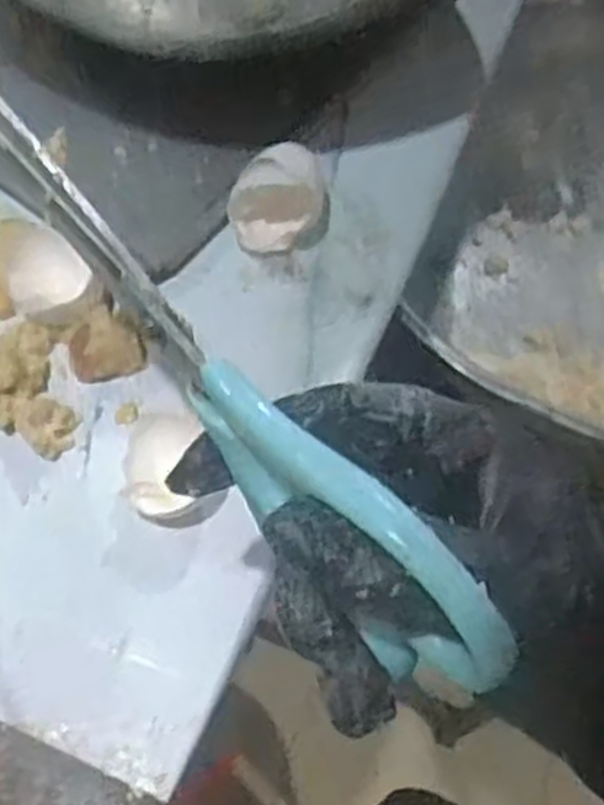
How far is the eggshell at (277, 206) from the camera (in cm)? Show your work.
Endpoints: (277, 143), (277, 255)
Real size ≈ 5.2 cm
Size in pixels = 255 − 143 = 112 px
Focal length ≈ 950 px
Depth = focal length × real size / size in pixels = 950 × 5.2 / 112 = 44.1 cm
